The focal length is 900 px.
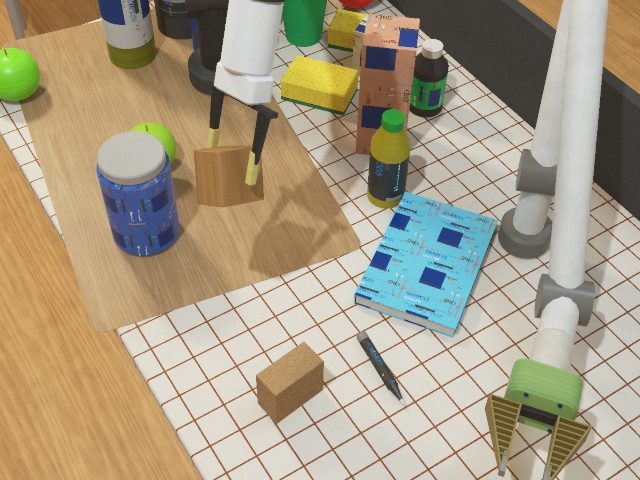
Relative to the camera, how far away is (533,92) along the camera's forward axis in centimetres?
131.9

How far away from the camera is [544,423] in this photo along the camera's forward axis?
91.0 cm

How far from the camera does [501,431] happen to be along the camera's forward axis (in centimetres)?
87.7

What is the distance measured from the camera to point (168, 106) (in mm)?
1370

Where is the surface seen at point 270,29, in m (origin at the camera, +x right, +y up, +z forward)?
(-0.049, 0.207, 0.881)

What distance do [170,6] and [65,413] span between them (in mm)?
1038

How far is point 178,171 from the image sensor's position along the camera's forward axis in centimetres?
128.0

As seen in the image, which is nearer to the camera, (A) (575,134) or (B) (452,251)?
(A) (575,134)

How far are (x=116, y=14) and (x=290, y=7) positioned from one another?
268 millimetres

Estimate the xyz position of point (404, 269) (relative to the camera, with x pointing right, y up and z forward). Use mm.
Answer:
(108, -38, 1148)

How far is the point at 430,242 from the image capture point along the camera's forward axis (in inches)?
46.36

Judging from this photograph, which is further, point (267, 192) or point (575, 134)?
point (267, 192)

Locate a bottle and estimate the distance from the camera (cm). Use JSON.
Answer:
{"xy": [429, 80], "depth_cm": 130.9}

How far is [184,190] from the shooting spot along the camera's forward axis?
49.46 inches

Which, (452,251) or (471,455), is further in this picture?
(452,251)

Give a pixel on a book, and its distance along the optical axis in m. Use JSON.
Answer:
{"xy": [426, 264], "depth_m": 1.153}

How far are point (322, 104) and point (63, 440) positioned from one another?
1077 millimetres

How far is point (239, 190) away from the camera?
0.951 meters

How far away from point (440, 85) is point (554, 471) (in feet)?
2.148
